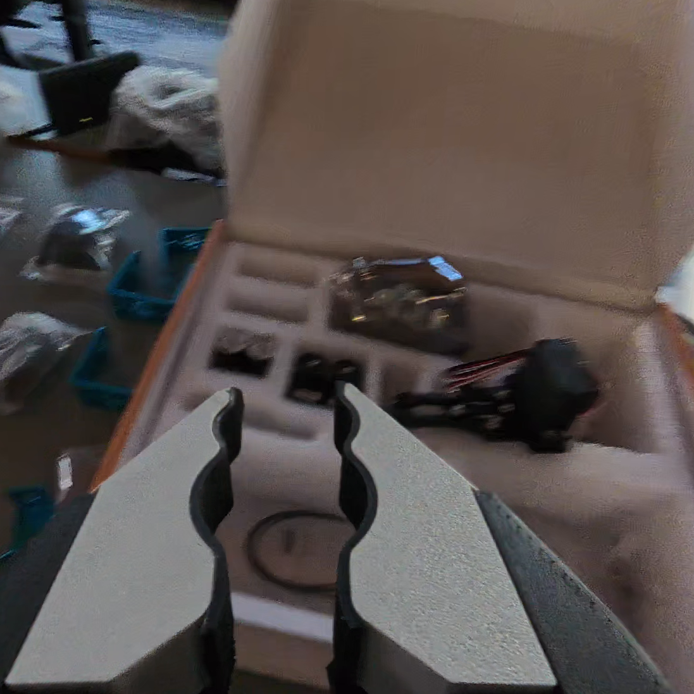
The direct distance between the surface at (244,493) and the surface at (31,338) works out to 21.5 centimeters.
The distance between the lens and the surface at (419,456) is 10.4 centimeters.
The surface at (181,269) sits 47.8 centimeters from the camera.
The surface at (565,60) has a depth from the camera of 53.6 centimeters.
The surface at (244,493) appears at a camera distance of 30.6 centimeters.
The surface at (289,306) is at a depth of 36.3 centimeters.
